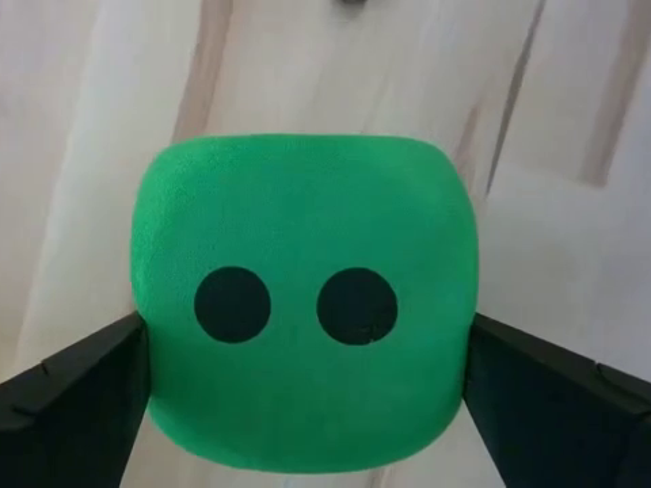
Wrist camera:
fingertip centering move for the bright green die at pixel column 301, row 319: 0.00 m to the left; 0.01 m up
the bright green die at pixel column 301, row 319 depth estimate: 0.09 m
